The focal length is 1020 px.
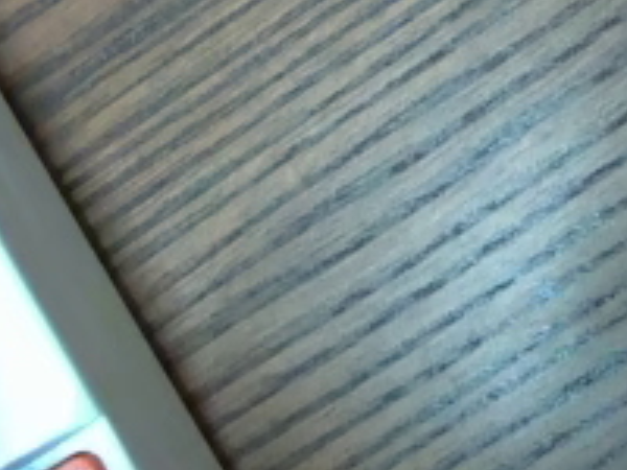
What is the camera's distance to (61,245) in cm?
12.9

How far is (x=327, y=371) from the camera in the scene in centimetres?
12.7

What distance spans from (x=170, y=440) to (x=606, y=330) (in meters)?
0.052

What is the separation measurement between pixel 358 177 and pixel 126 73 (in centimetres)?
3.5

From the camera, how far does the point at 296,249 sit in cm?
12.9

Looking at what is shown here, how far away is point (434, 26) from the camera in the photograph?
0.124 m

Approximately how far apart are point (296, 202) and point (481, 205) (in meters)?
0.023

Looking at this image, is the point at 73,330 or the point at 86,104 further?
the point at 86,104

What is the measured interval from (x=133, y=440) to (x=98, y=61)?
5.1cm

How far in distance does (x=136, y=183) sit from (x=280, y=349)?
2.9 cm

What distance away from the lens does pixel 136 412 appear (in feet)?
0.396

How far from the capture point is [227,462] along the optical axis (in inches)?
5.14

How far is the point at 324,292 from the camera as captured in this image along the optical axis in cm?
12.8

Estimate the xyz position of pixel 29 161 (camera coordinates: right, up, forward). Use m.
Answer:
(-0.034, 0.009, 0.135)

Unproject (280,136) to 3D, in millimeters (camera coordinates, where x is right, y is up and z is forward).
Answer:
(-4, 12, 131)

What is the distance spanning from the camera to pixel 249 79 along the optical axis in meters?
0.133

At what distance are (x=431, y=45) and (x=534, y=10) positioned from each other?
1.3cm

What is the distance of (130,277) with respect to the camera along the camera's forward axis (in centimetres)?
13.6

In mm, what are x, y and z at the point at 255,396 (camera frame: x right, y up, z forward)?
(-7, -20, 130)

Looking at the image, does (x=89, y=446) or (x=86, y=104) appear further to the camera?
(x=86, y=104)
